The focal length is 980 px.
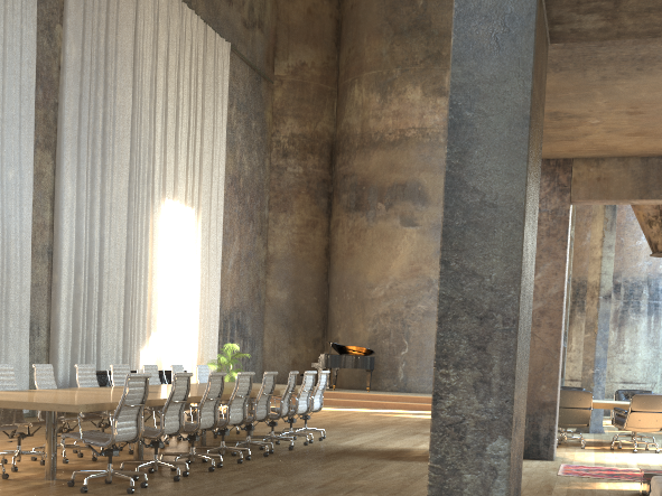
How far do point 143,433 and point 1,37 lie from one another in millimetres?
8736

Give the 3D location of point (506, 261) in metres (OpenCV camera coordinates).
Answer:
(0.95, 0.08, 5.48)

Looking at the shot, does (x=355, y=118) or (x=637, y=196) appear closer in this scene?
(x=637, y=196)

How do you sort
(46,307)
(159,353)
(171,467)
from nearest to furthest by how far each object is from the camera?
(171,467)
(46,307)
(159,353)

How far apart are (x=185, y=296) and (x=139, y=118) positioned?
4218 millimetres

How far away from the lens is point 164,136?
21306 millimetres

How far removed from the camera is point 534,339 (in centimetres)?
1291

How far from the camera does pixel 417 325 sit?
26.9 meters

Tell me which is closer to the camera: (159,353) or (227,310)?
(159,353)

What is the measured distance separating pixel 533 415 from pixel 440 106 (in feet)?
51.9

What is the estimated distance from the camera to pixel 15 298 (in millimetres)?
15577

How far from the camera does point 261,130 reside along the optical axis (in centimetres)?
2790

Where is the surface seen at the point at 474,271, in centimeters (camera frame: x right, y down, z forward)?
(78, 14, 551)

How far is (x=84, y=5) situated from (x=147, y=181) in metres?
3.75

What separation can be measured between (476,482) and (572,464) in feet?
24.6

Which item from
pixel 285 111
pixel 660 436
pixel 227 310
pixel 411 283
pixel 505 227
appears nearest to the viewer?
pixel 505 227

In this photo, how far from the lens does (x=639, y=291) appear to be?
25.6 metres

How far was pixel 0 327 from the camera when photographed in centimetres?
1512

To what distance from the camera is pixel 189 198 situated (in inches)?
888

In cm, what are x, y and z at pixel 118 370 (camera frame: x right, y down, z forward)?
(-264, 149, 1206)

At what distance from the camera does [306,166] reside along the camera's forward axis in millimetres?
29074

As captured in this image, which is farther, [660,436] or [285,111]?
[285,111]

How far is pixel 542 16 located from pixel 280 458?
681cm
